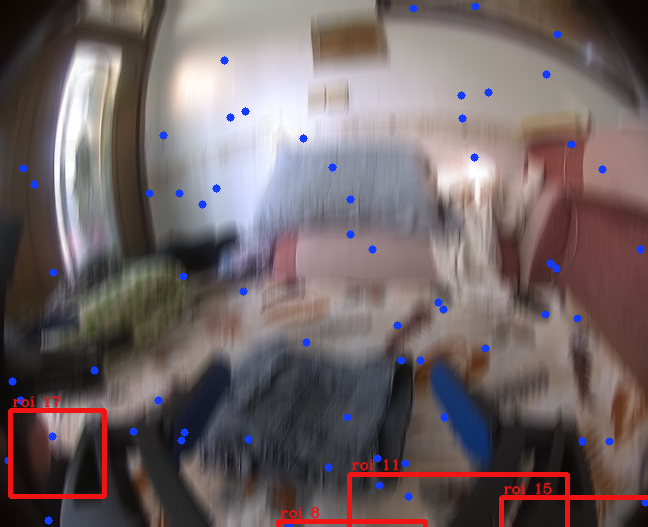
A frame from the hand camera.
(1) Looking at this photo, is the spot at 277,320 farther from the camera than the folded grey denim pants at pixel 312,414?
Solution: yes
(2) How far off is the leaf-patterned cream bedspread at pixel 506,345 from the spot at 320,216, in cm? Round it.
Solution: 60
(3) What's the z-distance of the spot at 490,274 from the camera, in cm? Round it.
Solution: 57
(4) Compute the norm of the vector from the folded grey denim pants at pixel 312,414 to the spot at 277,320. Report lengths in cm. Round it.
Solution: 35
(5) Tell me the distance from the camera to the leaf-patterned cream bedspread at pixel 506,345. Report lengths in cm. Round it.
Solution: 39
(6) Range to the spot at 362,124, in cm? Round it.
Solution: 83
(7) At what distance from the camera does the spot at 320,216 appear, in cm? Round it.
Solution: 73
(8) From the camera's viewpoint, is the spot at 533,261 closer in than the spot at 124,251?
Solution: yes
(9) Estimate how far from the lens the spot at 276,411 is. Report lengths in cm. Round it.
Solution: 24
